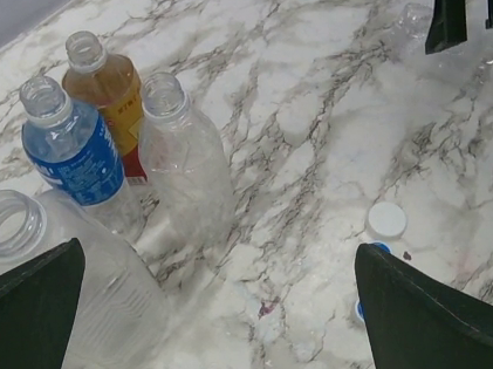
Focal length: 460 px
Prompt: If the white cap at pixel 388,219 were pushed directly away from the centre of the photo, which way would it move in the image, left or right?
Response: right

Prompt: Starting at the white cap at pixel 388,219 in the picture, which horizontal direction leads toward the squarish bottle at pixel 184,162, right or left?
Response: left

